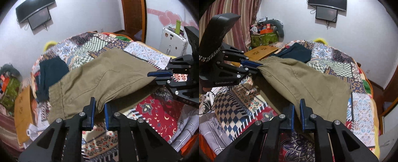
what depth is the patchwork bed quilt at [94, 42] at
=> 59 centimeters
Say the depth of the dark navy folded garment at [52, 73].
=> 41 centimeters
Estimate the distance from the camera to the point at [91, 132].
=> 13 centimeters
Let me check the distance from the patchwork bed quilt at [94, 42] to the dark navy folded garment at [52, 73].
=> 41 centimeters
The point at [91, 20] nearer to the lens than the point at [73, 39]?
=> No
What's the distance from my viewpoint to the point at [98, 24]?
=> 148 centimeters
